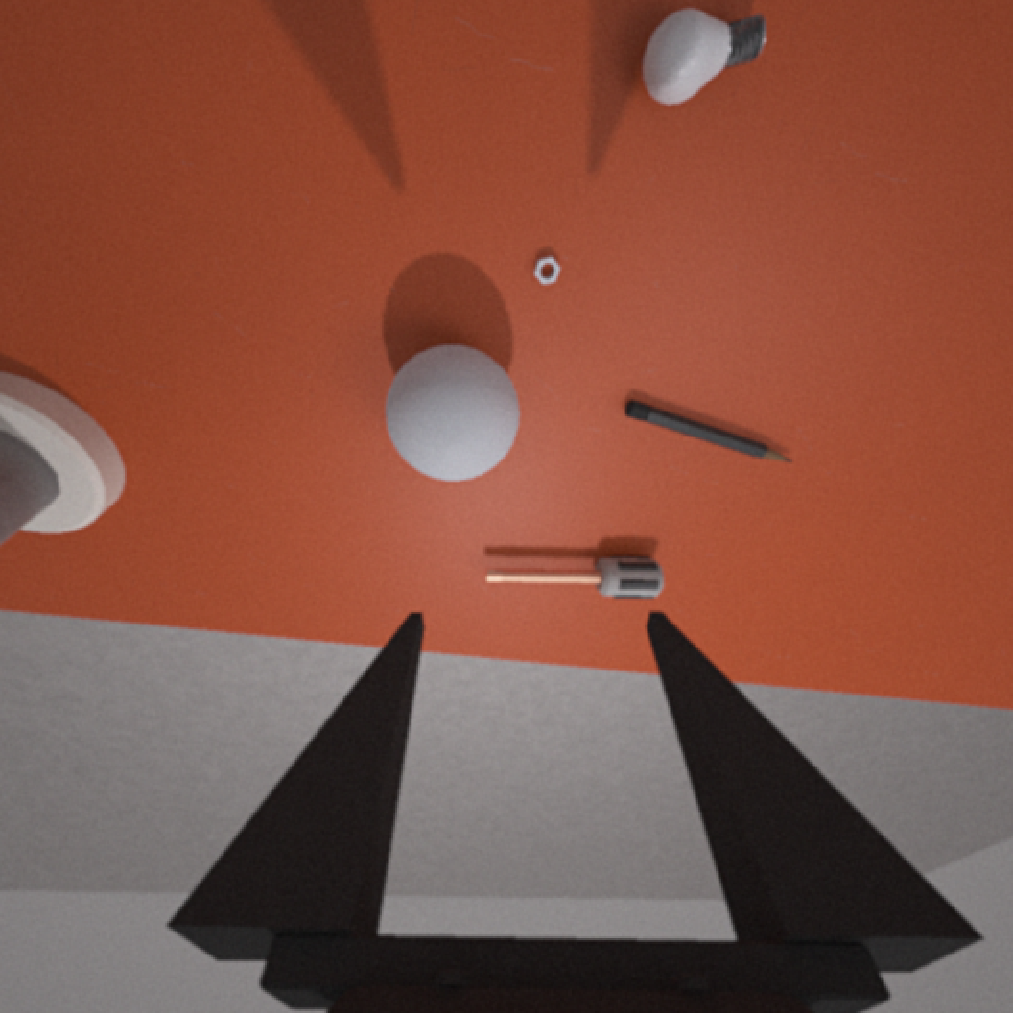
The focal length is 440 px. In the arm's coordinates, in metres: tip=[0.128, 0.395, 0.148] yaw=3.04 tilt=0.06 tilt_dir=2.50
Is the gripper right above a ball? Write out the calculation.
Ball: pixel (451, 413)
Spot straight below the gripper: (506, 418)
Offset right in the picture ~ -0.025 m
Offset up in the picture ~ 0.032 m
Picture right, in the arm's axes = (cos(yaw), sin(yaw)) = (cos(3.04), sin(3.04)) = (-0.995, 0.101)
Picture up, in the arm's axes = (-sin(yaw), cos(yaw)) = (-0.101, -0.995)
Move = offset right * picture right + offset up * picture up = -0.025 * (-0.995, 0.101) + 0.032 * (-0.101, -0.995) = (0.022, -0.034) m
New position = tip + move = (0.128, 0.395) + (0.022, -0.034) = (0.150, 0.361) m
Distance to move = sqrt(0.022**2 + (-0.034)**2) = 0.040 m
Lined up (within 0.02 m)? 0.040 >= 0.02, so no
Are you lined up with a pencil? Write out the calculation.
Pencil: pixel (701, 430)
Spot straight below the gripper: (506, 418)
Offset right in the picture ~ 0.106 m
Offset up in the picture ~ -0.007 m
Picture right, in the arm's axes = (cos(yaw), sin(yaw)) = (cos(3.04), sin(3.04)) = (-0.995, 0.101)
Picture up, in the arm's axes = (-sin(yaw), cos(yaw)) = (-0.101, -0.995)
Move = offset right * picture right + offset up * picture up = 0.106 * (-0.995, 0.101) + (-0.007) * (-0.101, -0.995) = (-0.105, 0.018) m
New position = tip + move = (0.128, 0.395) + (-0.105, 0.018) = (0.023, 0.413) m
Distance to move = sqrt((-0.105)**2 + 0.018**2) = 0.107 m
Lined up (within 0.02 m)? 0.107 >= 0.02, so no
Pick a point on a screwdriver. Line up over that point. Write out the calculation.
Screwdriver: pixel (607, 576)
Spot straight below the gripper: (506, 418)
Offset right in the picture ~ 0.064 m
Offset up in the picture ~ -0.104 m
Picture right, in the arm's axes = (cos(yaw), sin(yaw)) = (cos(3.04), sin(3.04)) = (-0.995, 0.101)
Picture up, in the arm's axes = (-sin(yaw), cos(yaw)) = (-0.101, -0.995)
Move = offset right * picture right + offset up * picture up = 0.064 * (-0.995, 0.101) + (-0.104) * (-0.101, -0.995) = (-0.053, 0.110) m
New position = tip + move = (0.128, 0.395) + (-0.053, 0.110) = (0.075, 0.505) m
Distance to move = sqrt((-0.053)**2 + 0.110**2) = 0.122 m
Lined up already (within 0.02 m)? 0.122 >= 0.02, so no
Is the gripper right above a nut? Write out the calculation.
Nut: pixel (553, 275)
Spot straight below the gripper: (506, 418)
Offset right in the picture ~ 0.021 m
Offset up in the picture ~ 0.071 m
Picture right, in the arm's axes = (cos(yaw), sin(yaw)) = (cos(3.04), sin(3.04)) = (-0.995, 0.101)
Picture up, in the arm's axes = (-sin(yaw), cos(yaw)) = (-0.101, -0.995)
Move = offset right * picture right + offset up * picture up = 0.021 * (-0.995, 0.101) + 0.071 * (-0.101, -0.995) = (-0.028, -0.069) m
New position = tip + move = (0.128, 0.395) + (-0.028, -0.069) = (0.100, 0.326) m
Distance to move = sqrt((-0.028)**2 + (-0.069)**2) = 0.074 m
Lined up (within 0.02 m)? 0.074 >= 0.02, so no
